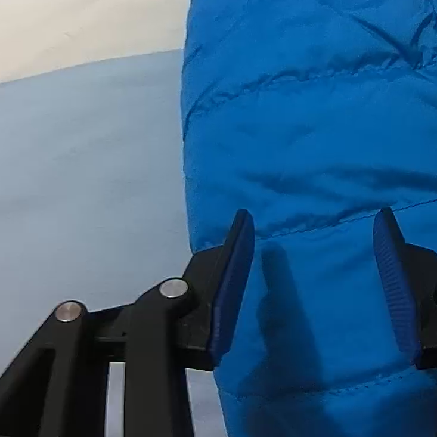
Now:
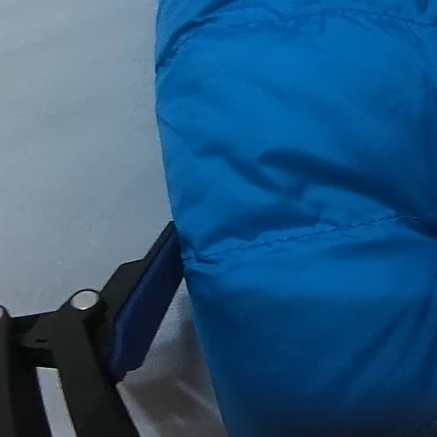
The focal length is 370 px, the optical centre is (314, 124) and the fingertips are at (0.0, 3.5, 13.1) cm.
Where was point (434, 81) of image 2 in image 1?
[352, 119]
